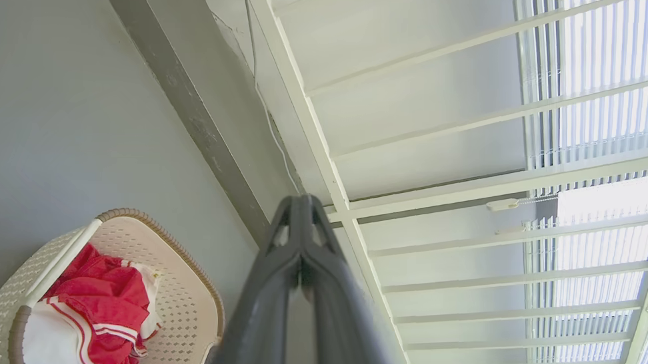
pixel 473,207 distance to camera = 105 centimetres
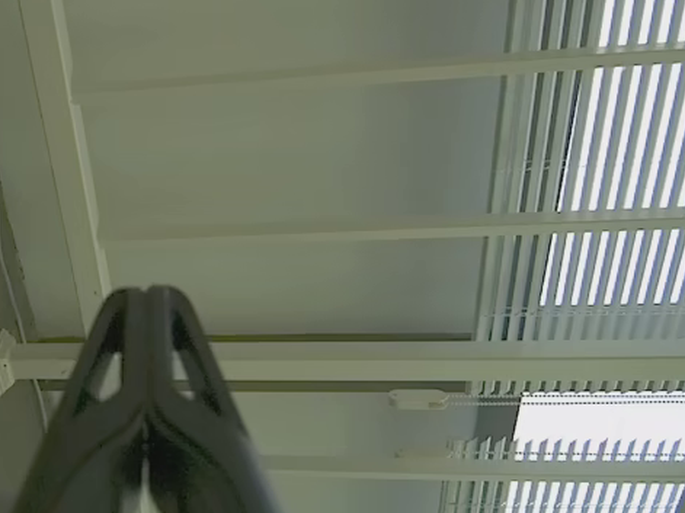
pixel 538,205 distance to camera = 97 centimetres
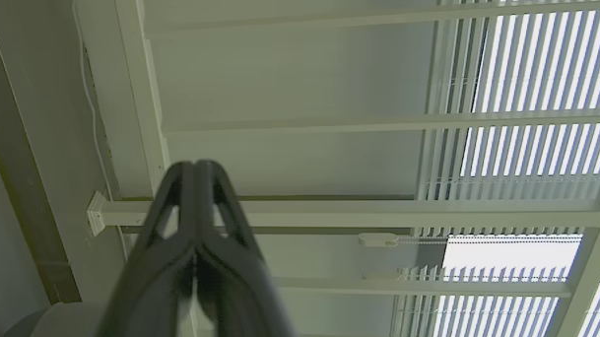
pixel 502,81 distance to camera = 92 centimetres
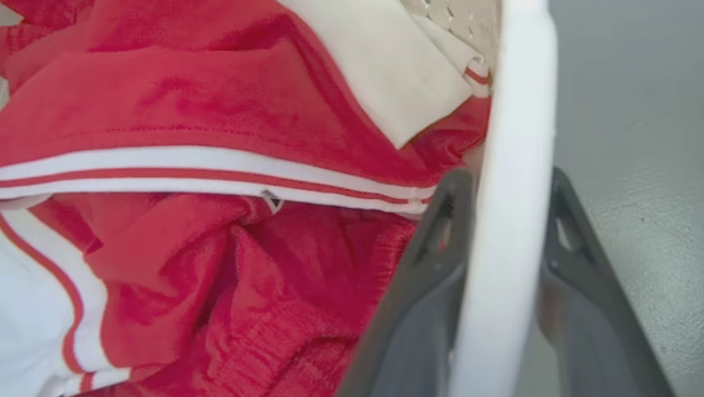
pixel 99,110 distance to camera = 17 centimetres
